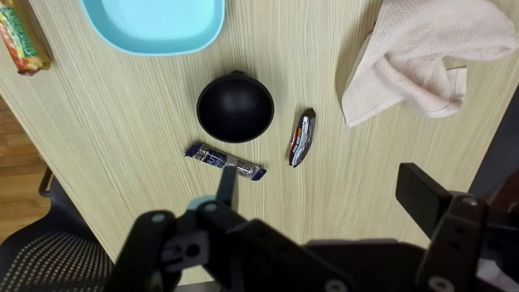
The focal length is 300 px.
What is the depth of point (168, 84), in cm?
49.3
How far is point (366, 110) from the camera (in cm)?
55.9
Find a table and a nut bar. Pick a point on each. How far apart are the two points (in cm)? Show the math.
Table: pixel (121, 121), depth ≈ 52.5 cm
Nut bar: pixel (213, 156), depth ≈ 56.3 cm
Difference in the image plane ≈ 16.9 cm
Depth difference = 56.3 − 52.5 = 3.8 cm
Straight-line distance = √(difference in the image plane² + depth difference²) = √(16.9² + 3.8²) = 17.3 cm
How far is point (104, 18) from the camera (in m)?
0.415
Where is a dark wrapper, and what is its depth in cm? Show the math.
Location: (302, 138)
Edges: (293, 133), (311, 141)
Span in pixels = √((311 − 293)² + (141 − 133)²) = 20 px
Physical span ≈ 3.8 cm
Distance from the camera = focal length × physical span ÷ span in pixels = 300 × 3.8 ÷ 20 = 57.0 cm
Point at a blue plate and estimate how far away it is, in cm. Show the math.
Location: (158, 24)
Edges: (93, 27), (221, 27)
Span in pixels = 221 − 93 = 128 px
Physical span ≈ 17.4 cm
Distance from the camera = focal length × physical span ÷ span in pixels = 300 × 17.4 ÷ 128 = 40.8 cm
